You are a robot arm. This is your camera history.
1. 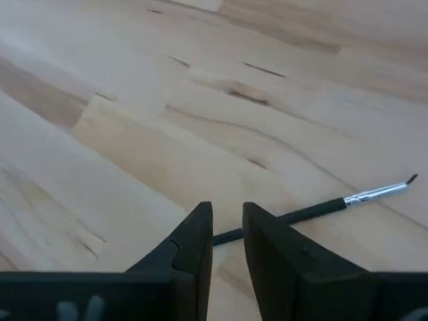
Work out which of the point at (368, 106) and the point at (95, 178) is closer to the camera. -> the point at (368, 106)
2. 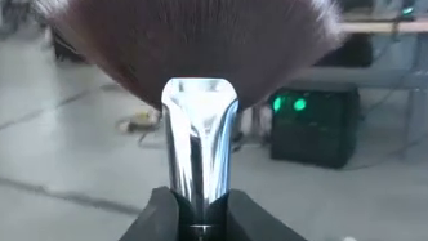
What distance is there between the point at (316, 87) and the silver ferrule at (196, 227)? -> 2598 mm
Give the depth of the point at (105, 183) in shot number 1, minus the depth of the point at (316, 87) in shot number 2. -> -2418 mm
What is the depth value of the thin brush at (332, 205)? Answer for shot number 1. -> 150 mm
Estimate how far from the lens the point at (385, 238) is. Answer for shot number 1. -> 142 mm
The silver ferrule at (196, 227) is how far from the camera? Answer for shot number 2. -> 95 mm
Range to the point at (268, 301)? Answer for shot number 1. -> 79 mm
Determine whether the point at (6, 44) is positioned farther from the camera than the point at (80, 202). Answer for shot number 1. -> yep
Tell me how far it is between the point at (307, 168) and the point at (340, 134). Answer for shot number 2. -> 280 mm
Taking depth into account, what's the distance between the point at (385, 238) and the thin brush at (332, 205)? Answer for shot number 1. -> 27 mm
